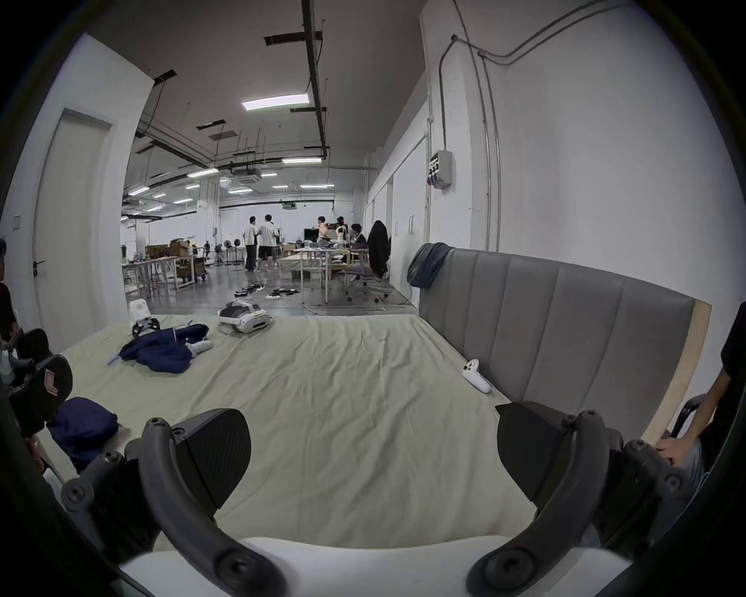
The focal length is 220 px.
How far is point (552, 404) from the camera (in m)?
0.347
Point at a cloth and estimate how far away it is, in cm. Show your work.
Pixel: (428, 260)
Edges: (414, 286), (437, 242)
Size in the image = sqrt((437 - 414)^2 + (286 - 242)^2) = 50 px
True size ≈ 23.0 cm
Distance from the camera = focal length * true size / size in the image = 220 * 23.0 / 50 = 101.2 cm
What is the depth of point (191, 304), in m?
2.777
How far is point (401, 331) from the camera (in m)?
0.978
